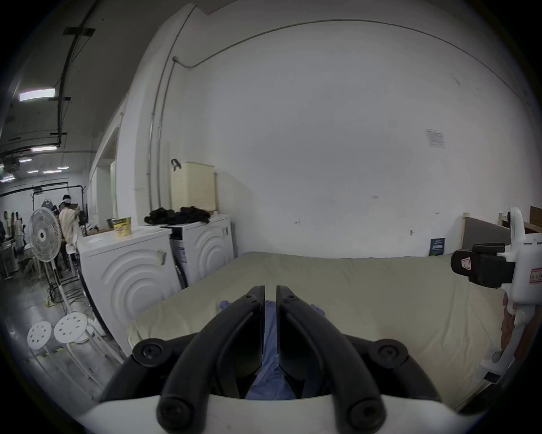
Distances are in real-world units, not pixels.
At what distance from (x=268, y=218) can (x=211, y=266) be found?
0.651m

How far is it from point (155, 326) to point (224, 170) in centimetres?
145.9

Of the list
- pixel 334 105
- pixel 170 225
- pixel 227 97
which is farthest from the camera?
pixel 227 97

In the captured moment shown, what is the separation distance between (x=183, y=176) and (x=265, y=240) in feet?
3.068

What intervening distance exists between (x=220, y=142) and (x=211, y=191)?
21.60 inches

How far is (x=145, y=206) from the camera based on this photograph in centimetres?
140.0

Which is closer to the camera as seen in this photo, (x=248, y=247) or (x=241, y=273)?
(x=241, y=273)

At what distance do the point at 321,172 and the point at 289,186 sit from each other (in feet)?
0.975

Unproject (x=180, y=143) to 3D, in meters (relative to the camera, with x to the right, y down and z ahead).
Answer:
(-1.216, -0.987, 1.789)

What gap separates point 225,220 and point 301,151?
885 mm

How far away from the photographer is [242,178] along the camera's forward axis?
58.89 inches

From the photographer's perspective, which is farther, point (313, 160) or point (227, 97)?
point (227, 97)

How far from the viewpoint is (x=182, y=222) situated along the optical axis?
1020mm

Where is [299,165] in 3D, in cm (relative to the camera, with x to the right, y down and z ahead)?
(23.7, -43.5, 127.6)

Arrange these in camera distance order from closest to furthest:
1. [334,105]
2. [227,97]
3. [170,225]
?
[170,225]
[334,105]
[227,97]

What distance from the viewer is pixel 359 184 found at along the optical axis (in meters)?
1.115

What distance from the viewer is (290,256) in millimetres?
1275

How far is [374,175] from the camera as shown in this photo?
105.7 cm

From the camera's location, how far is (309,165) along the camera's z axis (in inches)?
49.00

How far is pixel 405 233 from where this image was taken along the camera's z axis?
1.002 meters

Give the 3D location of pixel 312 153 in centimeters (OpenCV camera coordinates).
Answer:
(33.5, -52.4, 122.2)

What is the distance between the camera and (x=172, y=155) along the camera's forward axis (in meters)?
1.687

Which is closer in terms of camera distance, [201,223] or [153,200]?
[201,223]
